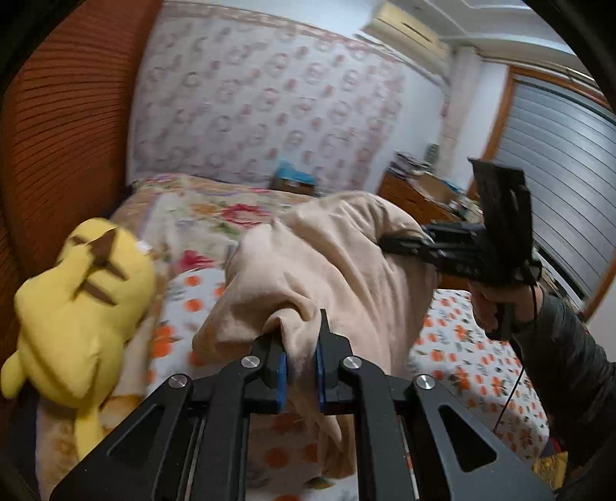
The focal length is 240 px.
Input: How far does the camera sit from the cream fleece garment at pixel (339, 270)? No need to be exact. Reply in plain English.
Output: Around 6 inches.
Input: How far does the camera sit from the orange-print sheet at pixel (473, 358)? No need to be exact. Reply in plain English.
Output: Around 12 inches.
Input: How far does the camera sit from the point at (435, 87)? No need to be exact. Reply in plain English.
Output: Around 64 inches.
Input: How far does the camera sit from the point at (181, 102)? No need to be exact. Reply in plain English.
Output: Around 53 inches.
Input: How far does the camera sit from the point at (353, 202)? No need to be exact. Reply in plain English.
Output: Around 8 inches.
Input: How far does the camera sit from the point at (461, 149)? No need to be exact. Reply in plain English.
Output: Around 65 inches.
